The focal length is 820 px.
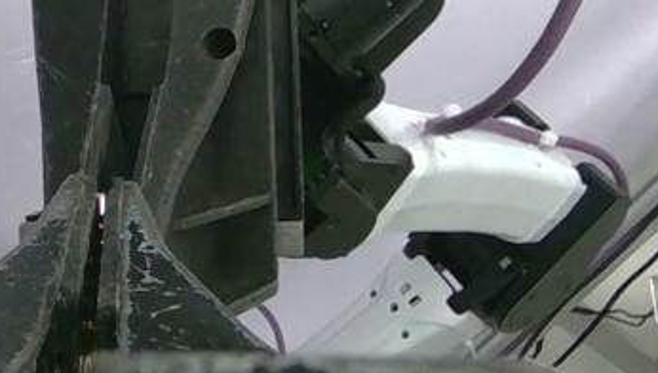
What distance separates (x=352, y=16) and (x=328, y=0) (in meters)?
0.011

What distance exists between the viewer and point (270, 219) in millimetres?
212

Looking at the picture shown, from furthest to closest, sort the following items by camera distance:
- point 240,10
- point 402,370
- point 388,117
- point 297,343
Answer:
point 297,343
point 388,117
point 240,10
point 402,370

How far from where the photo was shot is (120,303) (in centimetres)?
8.7

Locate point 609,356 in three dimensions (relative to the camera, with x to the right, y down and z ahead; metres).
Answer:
(0.277, 0.170, 0.949)

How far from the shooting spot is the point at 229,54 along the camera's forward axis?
0.637 feet

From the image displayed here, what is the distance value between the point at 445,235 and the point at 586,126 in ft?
1.200

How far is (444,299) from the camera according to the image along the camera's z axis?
0.567 meters

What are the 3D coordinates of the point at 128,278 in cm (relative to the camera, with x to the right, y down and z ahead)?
(-2.3, 1.1, 9.4)

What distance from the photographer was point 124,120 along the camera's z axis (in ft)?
0.619

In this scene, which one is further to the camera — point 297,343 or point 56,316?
point 297,343

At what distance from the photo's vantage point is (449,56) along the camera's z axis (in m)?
0.815

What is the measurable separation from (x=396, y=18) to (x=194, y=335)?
23.8 cm

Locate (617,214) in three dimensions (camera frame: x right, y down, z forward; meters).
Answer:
(0.169, 0.014, 0.551)

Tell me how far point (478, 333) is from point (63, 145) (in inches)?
16.95

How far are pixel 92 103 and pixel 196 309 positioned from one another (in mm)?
106

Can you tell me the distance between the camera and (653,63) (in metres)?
0.856

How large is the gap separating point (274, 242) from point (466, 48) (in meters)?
0.633

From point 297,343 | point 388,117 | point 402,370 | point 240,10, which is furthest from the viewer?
point 297,343

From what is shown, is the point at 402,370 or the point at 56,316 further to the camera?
the point at 56,316

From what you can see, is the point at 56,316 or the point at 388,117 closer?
the point at 56,316

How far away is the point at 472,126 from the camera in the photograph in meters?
0.491

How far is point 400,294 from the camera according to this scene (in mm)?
578
